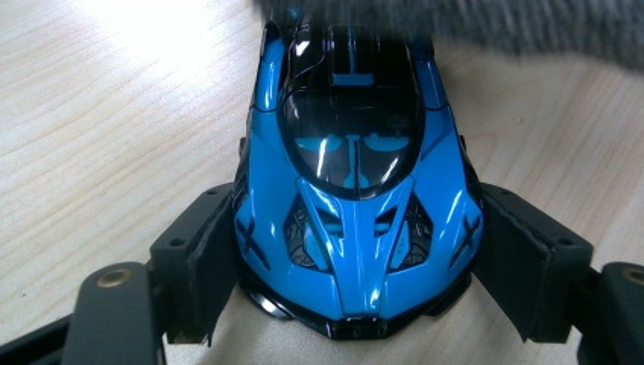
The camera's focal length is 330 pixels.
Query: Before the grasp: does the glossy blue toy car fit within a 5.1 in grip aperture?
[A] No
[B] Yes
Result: B
